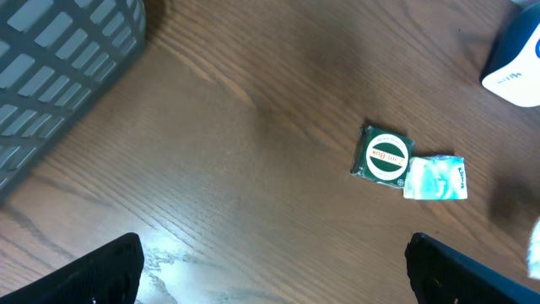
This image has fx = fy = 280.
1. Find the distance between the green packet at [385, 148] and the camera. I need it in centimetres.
I'd say 33.2 centimetres.
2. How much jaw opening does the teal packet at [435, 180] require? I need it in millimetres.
Roughly 53 millimetres.
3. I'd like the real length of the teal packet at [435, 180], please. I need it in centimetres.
7.6 centimetres, roughly.
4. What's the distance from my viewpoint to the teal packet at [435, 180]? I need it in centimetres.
Roughly 33.3 centimetres from the viewpoint.
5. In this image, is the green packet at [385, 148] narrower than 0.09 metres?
Yes.
